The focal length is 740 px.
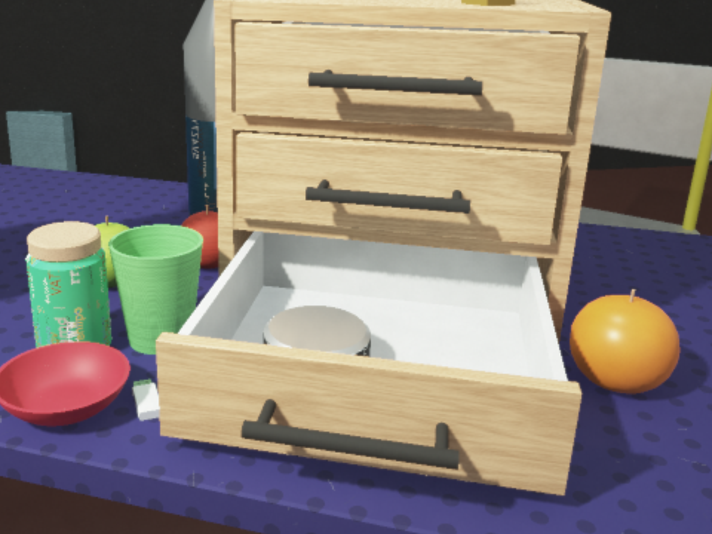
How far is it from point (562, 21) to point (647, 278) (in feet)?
1.251

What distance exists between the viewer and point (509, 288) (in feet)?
2.309

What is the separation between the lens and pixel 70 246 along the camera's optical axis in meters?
0.573

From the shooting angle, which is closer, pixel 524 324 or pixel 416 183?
pixel 416 183

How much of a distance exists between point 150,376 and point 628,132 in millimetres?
1590

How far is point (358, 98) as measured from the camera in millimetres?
595

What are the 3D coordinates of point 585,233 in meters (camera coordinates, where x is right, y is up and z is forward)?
(0.290, 0.044, 0.970)

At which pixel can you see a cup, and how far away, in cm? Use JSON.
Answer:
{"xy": [156, 281], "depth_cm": 60.0}

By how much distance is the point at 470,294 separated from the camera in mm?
711

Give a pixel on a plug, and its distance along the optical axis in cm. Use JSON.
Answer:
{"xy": [146, 399], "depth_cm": 56.2}

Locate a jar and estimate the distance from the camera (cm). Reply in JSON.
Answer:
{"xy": [68, 284], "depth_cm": 58.1}

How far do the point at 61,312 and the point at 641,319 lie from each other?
0.457 metres

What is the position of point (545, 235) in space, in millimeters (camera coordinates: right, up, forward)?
(153, 27, 620)

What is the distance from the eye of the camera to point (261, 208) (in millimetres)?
643

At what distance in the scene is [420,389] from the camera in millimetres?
468

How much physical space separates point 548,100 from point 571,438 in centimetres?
25.7

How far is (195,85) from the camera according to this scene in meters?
0.780

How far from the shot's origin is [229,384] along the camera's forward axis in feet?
1.595
